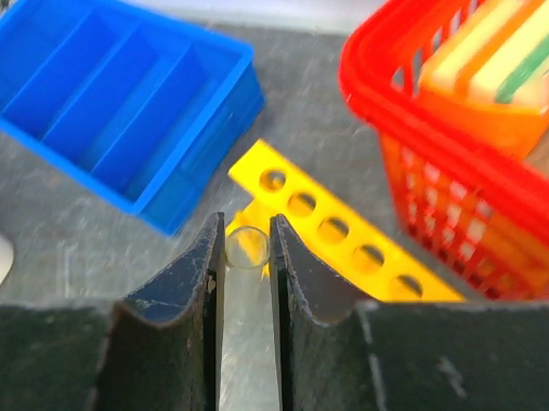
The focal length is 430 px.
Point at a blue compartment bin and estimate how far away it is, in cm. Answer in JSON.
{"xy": [133, 97], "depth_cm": 52.7}
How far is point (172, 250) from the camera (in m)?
0.43
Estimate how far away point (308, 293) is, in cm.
8.2
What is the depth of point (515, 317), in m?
0.03
